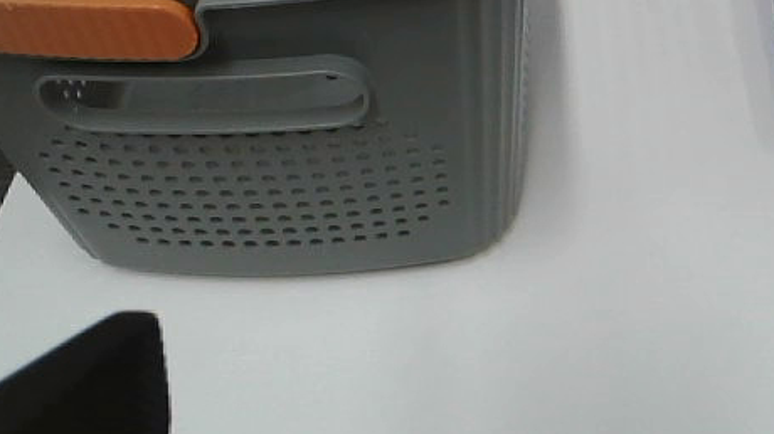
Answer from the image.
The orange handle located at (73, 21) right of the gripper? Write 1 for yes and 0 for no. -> 0
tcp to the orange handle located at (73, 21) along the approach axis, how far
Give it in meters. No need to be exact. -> 0.16 m along the approach axis.
